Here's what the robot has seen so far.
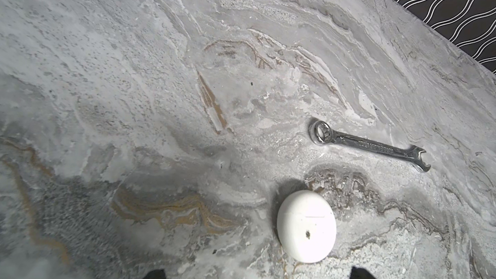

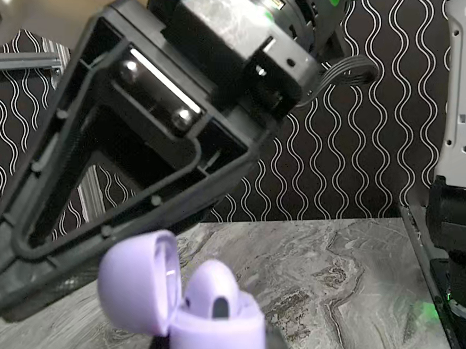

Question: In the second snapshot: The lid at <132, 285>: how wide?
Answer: 1.9 cm wide.

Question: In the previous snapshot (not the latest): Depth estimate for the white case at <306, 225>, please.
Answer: About 16.9 cm from the camera.

